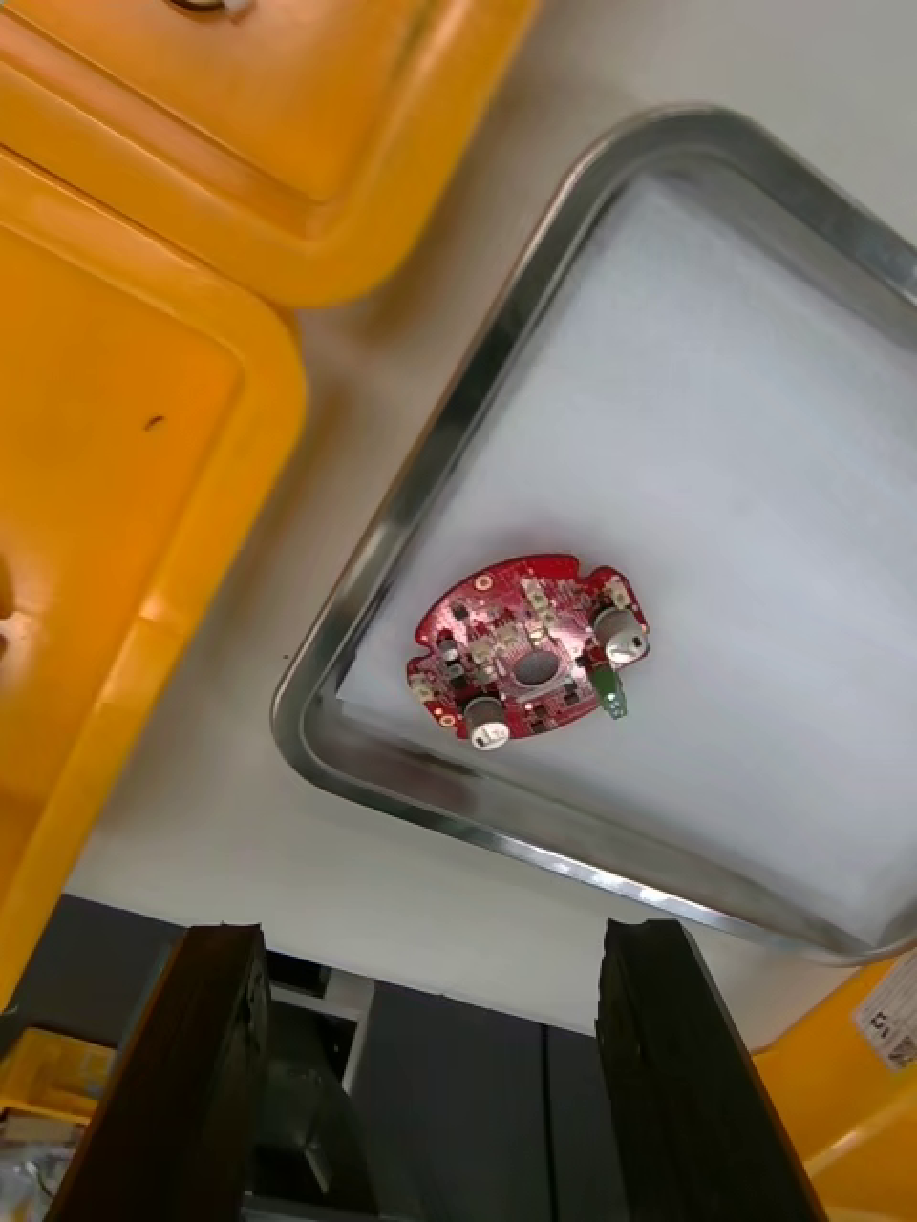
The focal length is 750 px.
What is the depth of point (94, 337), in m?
0.232
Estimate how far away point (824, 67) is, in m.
0.216
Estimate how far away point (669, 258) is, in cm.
23.2
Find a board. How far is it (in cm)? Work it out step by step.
Position in the image: (522, 650)
Endpoints: (408, 678), (645, 618)
Size in pixels = sqrt((645 - 408)^2 + (678 - 618)^2) = 244 px
Actual size: about 9.3 cm
Depth = focal length * actual size / size in pixels = 750 * 9.3 / 244 = 28.6 cm
